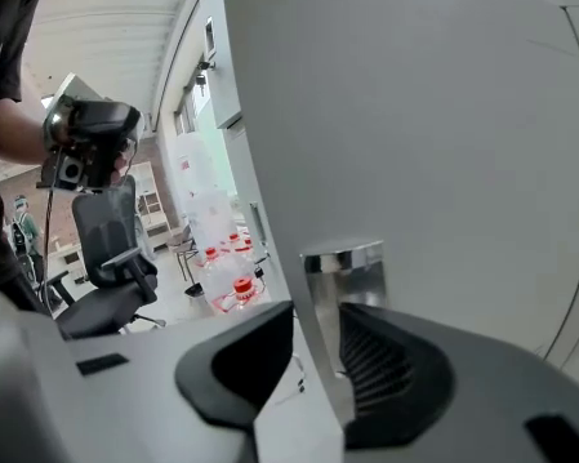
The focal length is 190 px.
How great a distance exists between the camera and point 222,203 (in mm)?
1512

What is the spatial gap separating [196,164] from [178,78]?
201.6 centimetres

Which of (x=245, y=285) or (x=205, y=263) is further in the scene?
(x=205, y=263)

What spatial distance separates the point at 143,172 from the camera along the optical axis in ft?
11.567

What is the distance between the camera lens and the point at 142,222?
3533 mm

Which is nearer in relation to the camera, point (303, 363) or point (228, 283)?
point (303, 363)

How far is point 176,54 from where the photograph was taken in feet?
5.612

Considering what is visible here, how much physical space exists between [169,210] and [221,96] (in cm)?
422.6

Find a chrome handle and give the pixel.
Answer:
[341, 268]

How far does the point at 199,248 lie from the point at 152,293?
745mm

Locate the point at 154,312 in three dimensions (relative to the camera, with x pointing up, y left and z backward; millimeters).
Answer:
(-722, 1200, -1542)

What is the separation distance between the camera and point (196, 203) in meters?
1.443

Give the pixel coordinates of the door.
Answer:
(433, 138)

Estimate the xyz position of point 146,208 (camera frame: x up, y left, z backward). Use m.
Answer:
(0.405, 2.924, -3.601)

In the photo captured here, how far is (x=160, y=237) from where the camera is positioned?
364.9cm

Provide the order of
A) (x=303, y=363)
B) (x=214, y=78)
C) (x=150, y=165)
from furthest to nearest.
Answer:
(x=150, y=165) → (x=303, y=363) → (x=214, y=78)

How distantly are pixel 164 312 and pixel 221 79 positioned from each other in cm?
181.9

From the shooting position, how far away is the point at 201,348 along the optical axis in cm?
6.3

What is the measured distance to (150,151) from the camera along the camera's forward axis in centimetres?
355.6
